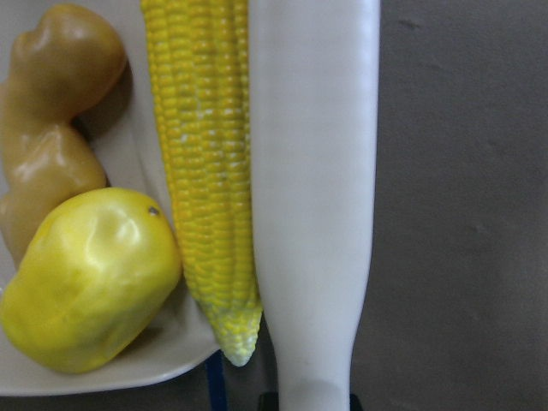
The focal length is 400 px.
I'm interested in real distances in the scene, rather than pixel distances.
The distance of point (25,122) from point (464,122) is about 193 mm.
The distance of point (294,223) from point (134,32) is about 136 mm.
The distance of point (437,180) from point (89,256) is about 149 mm.
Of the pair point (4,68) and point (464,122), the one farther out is point (4,68).
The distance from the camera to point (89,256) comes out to 148 mm.
